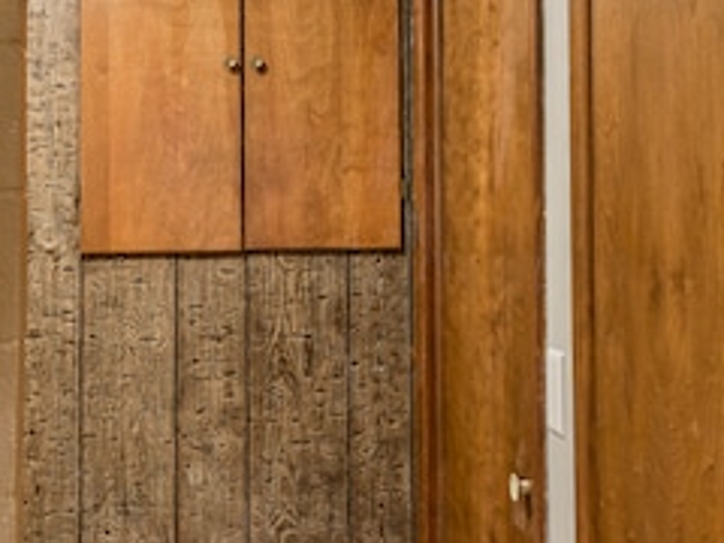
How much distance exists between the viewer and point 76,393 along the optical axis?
2706 mm

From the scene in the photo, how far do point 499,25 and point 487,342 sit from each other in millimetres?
637

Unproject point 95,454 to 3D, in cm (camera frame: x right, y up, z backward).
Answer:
(-64, -43, -272)

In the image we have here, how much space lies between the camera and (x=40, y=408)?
2685mm

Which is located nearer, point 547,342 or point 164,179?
point 547,342

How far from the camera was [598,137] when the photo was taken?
4.98 feet

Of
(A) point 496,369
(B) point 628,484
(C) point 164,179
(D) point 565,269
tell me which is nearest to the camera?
(B) point 628,484

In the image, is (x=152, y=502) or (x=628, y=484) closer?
(x=628, y=484)

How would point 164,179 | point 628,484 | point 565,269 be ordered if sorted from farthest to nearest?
1. point 164,179
2. point 565,269
3. point 628,484

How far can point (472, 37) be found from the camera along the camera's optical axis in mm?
2414

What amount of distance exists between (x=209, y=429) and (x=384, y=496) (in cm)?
47

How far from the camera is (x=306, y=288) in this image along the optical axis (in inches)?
110

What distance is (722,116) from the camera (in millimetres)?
1172

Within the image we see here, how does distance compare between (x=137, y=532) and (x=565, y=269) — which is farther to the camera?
(x=137, y=532)

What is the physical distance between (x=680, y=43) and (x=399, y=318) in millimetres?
1641

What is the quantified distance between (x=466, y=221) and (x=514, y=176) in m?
0.37

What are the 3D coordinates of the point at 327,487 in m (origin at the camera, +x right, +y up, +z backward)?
(-0.09, -0.53, -2.82)

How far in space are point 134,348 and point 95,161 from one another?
46cm

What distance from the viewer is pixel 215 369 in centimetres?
276

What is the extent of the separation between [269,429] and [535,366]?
1.05 m

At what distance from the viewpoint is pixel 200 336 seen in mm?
2750

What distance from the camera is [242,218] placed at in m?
2.74

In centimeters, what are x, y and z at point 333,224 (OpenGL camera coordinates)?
(-7, 12, -278)
